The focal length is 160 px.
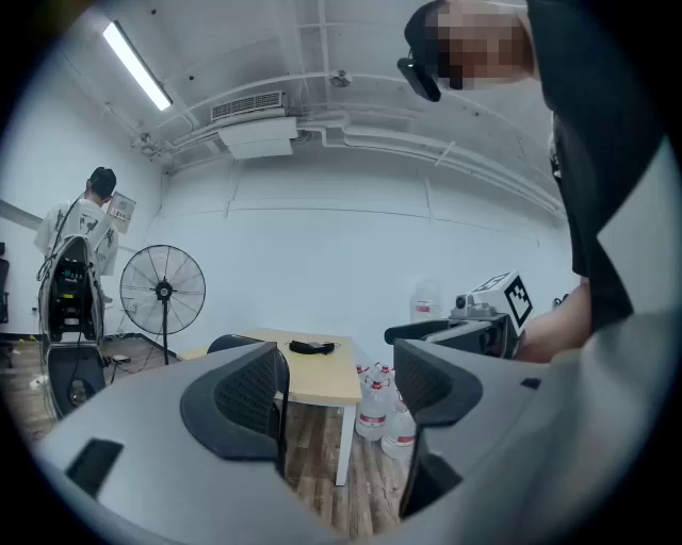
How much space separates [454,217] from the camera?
1.900 metres

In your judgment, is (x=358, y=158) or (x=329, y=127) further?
(x=358, y=158)

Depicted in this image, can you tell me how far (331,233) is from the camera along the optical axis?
185.0 centimetres

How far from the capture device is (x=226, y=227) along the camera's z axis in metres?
1.899

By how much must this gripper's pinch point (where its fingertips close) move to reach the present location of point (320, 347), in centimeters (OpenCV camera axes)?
(-15.0, 55.3, 103.5)

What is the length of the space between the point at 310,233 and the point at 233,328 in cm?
147.9

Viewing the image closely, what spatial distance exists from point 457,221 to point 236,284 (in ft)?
9.912

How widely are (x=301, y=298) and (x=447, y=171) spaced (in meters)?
2.843

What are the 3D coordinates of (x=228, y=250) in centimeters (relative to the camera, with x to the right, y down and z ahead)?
(-142.6, -22.6, 183.8)

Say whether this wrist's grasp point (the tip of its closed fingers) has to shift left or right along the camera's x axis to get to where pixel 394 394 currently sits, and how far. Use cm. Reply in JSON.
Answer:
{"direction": "right", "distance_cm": 43.0}

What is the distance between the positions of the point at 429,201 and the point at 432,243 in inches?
23.80

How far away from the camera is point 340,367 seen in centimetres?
90.1

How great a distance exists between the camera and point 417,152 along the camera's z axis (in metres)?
1.573

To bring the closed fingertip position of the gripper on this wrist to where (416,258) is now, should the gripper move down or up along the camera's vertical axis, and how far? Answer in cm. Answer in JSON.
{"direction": "up", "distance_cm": 17.2}

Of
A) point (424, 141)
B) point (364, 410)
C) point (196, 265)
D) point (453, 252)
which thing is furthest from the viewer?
point (453, 252)

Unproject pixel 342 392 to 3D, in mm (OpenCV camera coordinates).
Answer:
(17, 576, 634)

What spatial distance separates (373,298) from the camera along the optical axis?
5.644 ft

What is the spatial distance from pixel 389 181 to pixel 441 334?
90.47 inches

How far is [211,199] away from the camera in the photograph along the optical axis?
6.516 ft

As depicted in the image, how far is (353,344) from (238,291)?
1479 mm

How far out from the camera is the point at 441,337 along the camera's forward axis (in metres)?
0.133

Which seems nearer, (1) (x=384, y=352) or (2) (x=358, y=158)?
(1) (x=384, y=352)

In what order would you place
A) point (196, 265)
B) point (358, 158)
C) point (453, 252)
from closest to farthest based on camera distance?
1. point (196, 265)
2. point (453, 252)
3. point (358, 158)

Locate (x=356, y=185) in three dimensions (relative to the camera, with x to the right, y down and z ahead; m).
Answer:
(0.229, -1.081, 1.963)

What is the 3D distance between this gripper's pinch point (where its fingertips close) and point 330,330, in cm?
167.8

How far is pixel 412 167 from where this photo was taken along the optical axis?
6.646ft

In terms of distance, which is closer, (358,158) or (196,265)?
(196,265)
